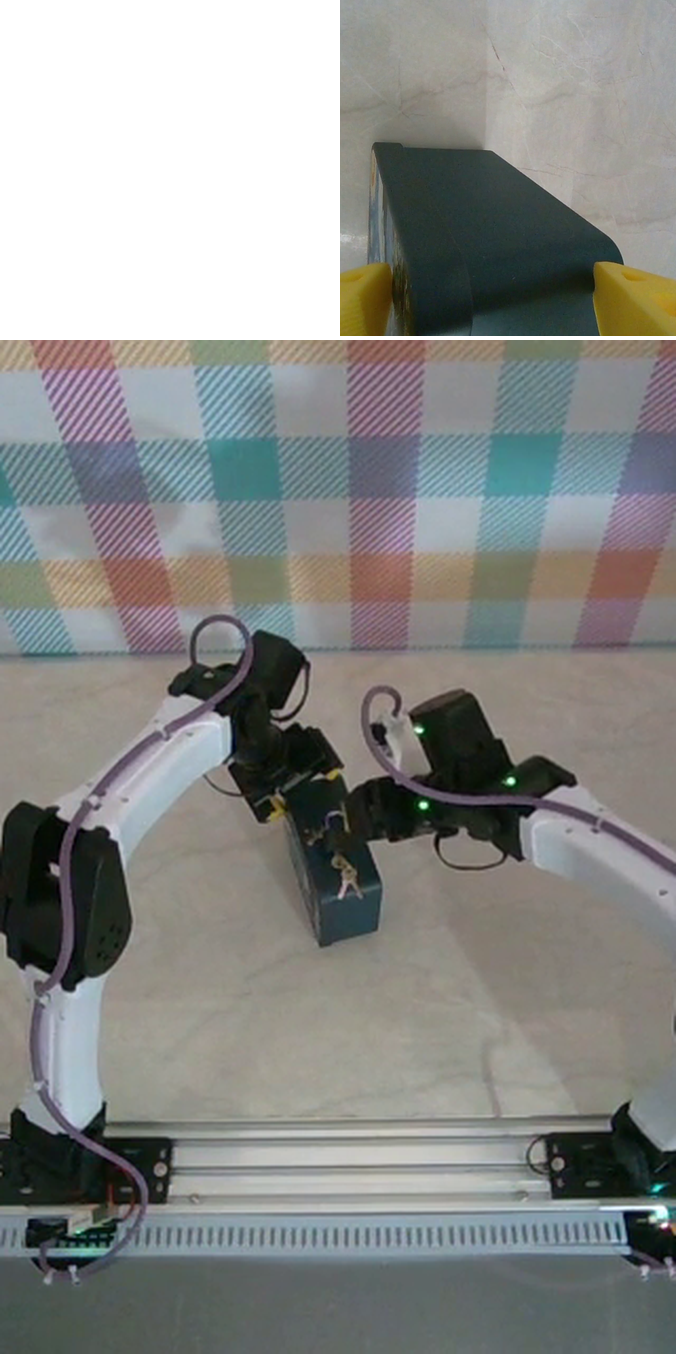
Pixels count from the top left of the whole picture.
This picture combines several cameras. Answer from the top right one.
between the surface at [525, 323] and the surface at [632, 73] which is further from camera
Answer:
the surface at [632, 73]
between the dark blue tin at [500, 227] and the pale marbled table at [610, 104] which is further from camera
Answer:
the pale marbled table
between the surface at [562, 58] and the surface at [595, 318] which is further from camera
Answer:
the surface at [562, 58]
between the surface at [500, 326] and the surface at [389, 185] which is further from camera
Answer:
the surface at [389, 185]
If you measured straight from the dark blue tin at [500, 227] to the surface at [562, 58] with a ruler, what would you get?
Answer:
Roughly 14.6 centimetres in a straight line.
